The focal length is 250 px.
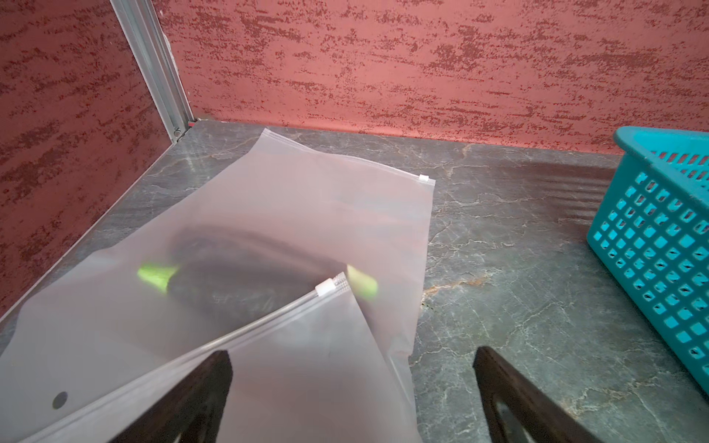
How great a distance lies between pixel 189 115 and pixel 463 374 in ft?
1.66

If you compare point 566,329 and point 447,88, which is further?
point 447,88

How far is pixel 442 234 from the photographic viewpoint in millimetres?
265

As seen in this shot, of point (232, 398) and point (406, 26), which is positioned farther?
point (406, 26)

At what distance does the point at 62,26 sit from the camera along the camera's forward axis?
25.5cm

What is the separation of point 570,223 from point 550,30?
24.5 cm

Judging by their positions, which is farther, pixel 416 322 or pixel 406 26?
pixel 406 26

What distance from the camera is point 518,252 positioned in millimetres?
257

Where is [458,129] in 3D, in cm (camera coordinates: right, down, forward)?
(18.6, -14.7, 43.3)

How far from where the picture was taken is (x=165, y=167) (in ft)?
1.00

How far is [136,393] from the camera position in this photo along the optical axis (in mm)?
150

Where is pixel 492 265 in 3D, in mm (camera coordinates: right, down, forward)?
(137, 42, 243)

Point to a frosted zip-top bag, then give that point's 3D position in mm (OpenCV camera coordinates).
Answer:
(307, 191), at (-52, -31, 290)

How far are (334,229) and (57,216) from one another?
294 millimetres

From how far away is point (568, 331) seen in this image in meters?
0.20

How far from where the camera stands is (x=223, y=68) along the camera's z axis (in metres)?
0.38

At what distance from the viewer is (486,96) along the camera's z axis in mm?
392

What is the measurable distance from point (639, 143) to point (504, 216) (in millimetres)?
120
